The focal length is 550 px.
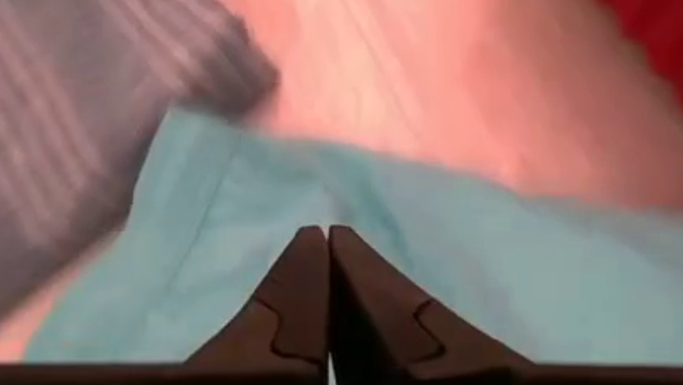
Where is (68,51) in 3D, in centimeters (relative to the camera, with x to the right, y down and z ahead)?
(-19.8, -10.2, 37.1)

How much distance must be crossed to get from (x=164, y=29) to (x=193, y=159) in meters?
0.106

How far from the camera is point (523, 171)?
1.224 feet

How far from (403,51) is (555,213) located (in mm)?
155

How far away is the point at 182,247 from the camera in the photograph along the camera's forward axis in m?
0.331

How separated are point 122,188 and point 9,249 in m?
0.083

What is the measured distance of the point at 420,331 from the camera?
2.69 inches

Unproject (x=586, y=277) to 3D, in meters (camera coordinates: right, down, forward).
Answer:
(0.137, 0.048, 0.335)

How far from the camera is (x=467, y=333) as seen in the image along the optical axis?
0.069 m

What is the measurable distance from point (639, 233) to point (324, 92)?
0.720 ft

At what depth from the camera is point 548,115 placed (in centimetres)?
38.5

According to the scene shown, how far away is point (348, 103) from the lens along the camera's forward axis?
398 mm

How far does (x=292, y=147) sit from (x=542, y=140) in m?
0.165

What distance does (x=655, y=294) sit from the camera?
1.113 feet

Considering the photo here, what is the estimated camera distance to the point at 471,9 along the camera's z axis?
0.418 meters

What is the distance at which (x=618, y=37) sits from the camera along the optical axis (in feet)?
1.319

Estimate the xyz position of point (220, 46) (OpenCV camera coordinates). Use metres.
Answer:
(-0.081, -0.097, 0.354)

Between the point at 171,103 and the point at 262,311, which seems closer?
the point at 262,311

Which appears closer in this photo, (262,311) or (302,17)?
(262,311)

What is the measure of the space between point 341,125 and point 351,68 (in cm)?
4.8

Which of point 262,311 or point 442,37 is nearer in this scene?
point 262,311
